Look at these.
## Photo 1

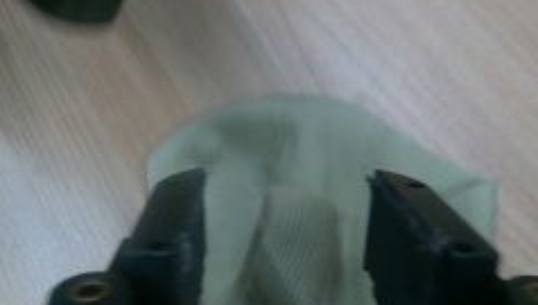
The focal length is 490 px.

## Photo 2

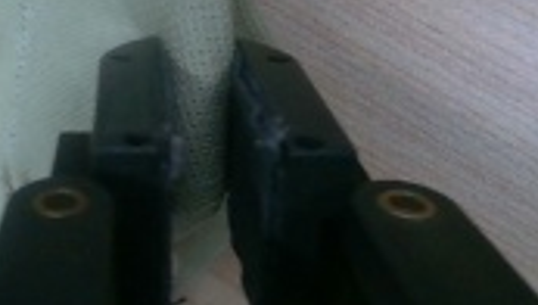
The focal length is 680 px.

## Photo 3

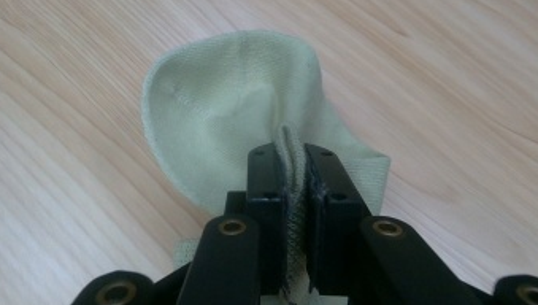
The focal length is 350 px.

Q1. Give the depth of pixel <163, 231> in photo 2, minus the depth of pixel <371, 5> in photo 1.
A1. -92 mm

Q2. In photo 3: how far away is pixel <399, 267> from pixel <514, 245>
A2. approx. 153 mm

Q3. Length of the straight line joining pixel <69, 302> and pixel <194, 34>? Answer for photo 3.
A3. approx. 145 mm

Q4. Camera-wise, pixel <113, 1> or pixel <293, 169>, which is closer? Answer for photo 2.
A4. pixel <293, 169>

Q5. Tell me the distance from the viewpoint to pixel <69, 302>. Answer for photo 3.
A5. approx. 143 mm

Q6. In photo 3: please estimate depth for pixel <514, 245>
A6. approx. 176 mm

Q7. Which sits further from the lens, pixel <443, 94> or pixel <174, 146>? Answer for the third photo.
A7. pixel <443, 94>

